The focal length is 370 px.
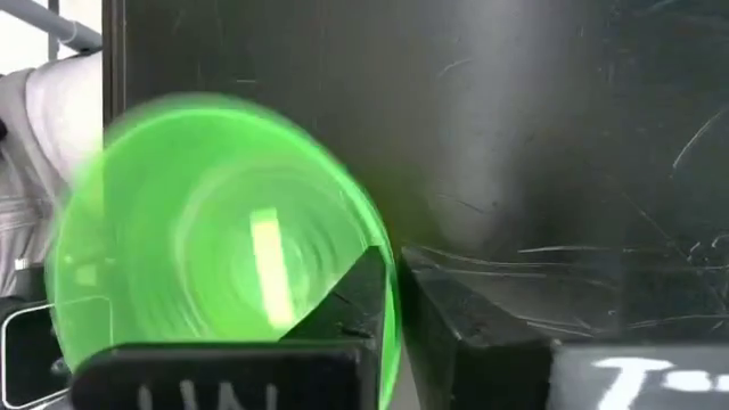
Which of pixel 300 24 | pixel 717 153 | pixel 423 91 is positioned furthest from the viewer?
pixel 300 24

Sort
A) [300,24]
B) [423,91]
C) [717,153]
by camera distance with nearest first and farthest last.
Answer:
[717,153]
[423,91]
[300,24]

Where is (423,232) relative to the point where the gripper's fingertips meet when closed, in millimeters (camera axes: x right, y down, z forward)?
(11, -10, 20)

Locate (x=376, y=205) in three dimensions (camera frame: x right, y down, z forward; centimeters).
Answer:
(0.6, -0.1, 13.5)

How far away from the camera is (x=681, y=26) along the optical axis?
10.0 centimetres

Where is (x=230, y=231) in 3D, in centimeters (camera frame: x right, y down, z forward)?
(-4.9, 0.9, 14.0)

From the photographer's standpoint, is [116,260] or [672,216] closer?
[672,216]

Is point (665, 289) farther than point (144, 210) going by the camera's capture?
No

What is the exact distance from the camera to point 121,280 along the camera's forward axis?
13.4cm

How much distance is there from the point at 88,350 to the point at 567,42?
18.5 cm

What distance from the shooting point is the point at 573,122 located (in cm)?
11.0

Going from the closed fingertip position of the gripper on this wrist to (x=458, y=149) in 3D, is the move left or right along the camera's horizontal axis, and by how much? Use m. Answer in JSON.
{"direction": "right", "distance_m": 0.022}

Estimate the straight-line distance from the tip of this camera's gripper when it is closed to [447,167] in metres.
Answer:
0.040

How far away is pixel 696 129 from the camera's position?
0.324ft

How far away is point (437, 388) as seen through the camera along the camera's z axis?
6.9 cm

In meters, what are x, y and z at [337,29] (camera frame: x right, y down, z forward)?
(-0.009, -0.068, 0.142)

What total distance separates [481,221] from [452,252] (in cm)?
1.4

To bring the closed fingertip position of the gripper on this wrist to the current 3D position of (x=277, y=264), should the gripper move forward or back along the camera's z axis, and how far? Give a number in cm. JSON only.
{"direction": "forward", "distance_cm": 2.8}

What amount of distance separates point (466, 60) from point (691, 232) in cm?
8.1

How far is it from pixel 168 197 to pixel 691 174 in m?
0.165

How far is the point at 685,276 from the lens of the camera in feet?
0.327

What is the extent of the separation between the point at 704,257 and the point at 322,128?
12.4 cm

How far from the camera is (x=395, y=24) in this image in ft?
0.436

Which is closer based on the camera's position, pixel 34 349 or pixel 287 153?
pixel 287 153

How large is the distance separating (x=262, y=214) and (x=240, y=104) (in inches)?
2.15

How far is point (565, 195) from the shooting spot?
0.111m

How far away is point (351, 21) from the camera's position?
0.459 feet
